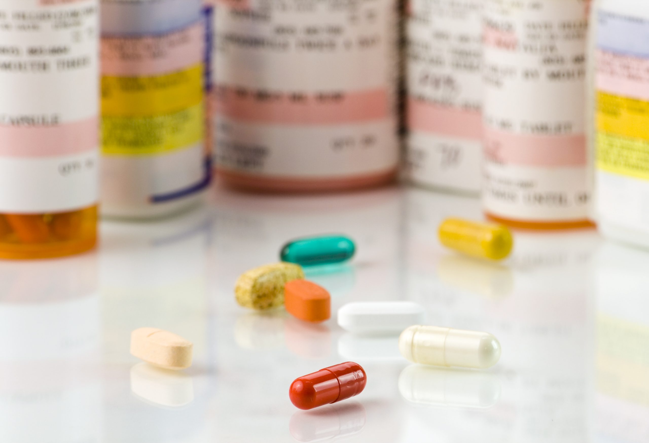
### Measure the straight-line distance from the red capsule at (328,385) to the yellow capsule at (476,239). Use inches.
Best guess: 3.8 in.

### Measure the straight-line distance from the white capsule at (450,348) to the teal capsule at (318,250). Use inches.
Best guess: 2.9 in.

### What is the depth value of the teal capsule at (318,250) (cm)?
Around 39.6 cm.

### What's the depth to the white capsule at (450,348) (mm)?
That's 330 mm.

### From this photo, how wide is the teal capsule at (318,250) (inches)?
Maybe 0.3 in.

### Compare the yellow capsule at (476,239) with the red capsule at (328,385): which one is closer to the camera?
The red capsule is nearer.

